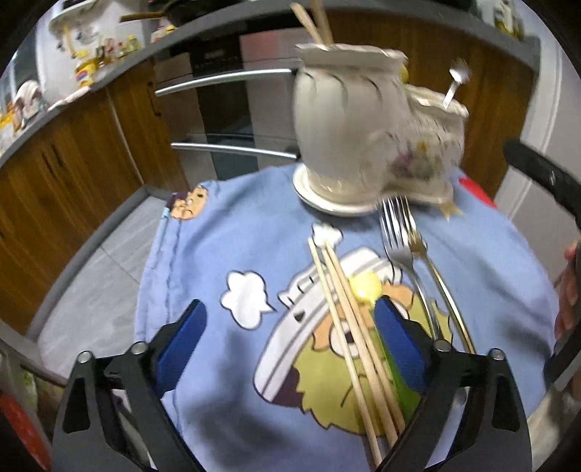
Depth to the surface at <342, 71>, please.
Approx. 11.1 centimeters.
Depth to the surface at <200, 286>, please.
Approx. 16.3 centimeters.
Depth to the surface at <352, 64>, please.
Approx. 10.5 centimeters.
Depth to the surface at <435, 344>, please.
Approx. 6.3 centimeters.
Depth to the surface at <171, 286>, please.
Approx. 16.0 centimeters.
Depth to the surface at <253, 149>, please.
Approx. 55.2 centimeters.
